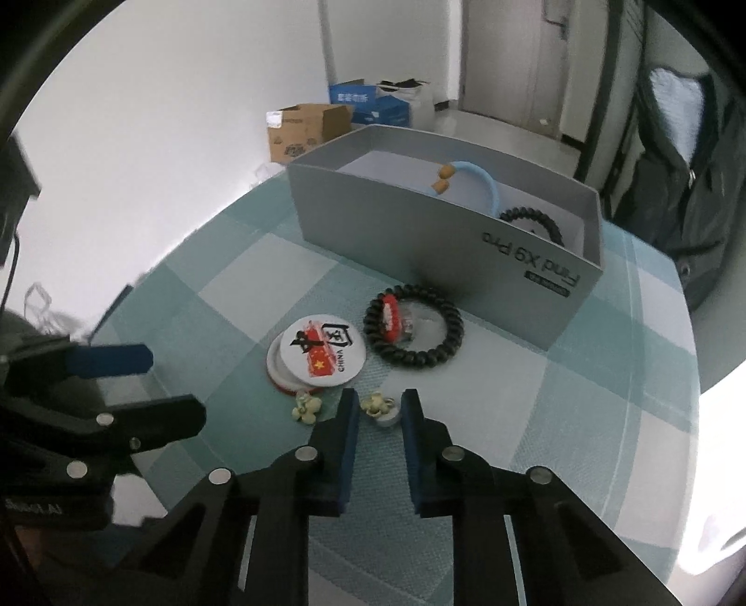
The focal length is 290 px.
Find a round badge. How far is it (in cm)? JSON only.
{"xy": [322, 350], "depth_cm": 13.4}
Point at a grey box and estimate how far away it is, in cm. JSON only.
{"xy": [366, 201], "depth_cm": 13.9}
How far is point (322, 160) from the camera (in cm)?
17.3
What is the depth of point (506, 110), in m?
1.641
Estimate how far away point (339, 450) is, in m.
0.079
